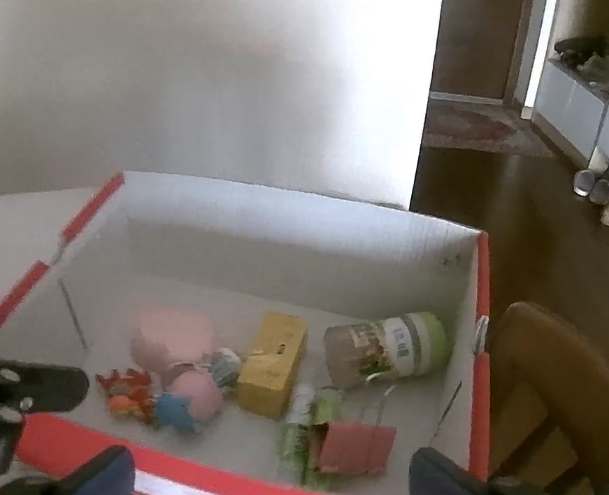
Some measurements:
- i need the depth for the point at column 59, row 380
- 17.2 centimetres
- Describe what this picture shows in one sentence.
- A white box with red edges holds small toys, a yellow block, a clear container with a green lid and other small items, with a room and dark floor behind it.
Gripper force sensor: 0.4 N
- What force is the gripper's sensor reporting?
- The gripper's force sensor reports 0.4 N.
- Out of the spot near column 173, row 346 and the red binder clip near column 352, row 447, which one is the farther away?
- the spot near column 173, row 346
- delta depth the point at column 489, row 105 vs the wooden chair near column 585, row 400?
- 248.7 centimetres
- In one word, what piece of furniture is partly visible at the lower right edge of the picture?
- Chair
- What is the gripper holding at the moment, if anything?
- Nothing
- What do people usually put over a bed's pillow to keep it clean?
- A pillowcase
